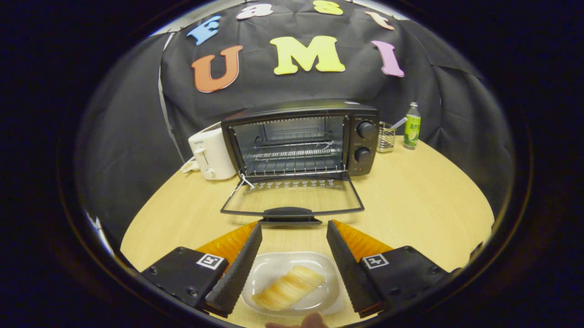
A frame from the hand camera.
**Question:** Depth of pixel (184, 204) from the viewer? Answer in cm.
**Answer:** about 30.5 cm

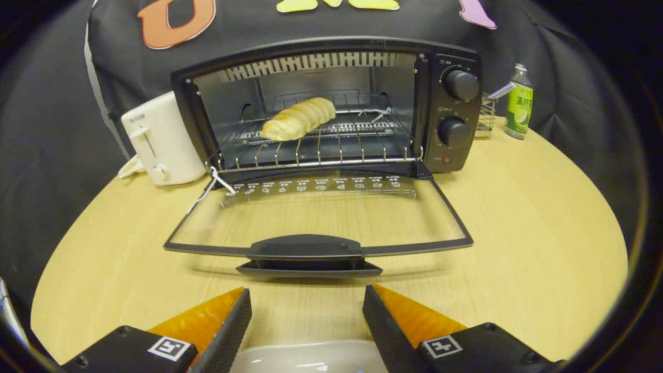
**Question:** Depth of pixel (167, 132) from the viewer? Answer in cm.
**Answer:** about 24.6 cm

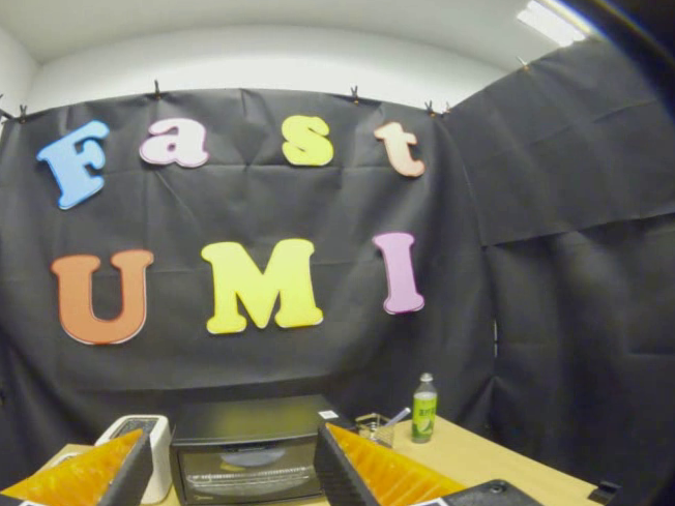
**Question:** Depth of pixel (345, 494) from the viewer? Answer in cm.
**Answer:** about 8.7 cm

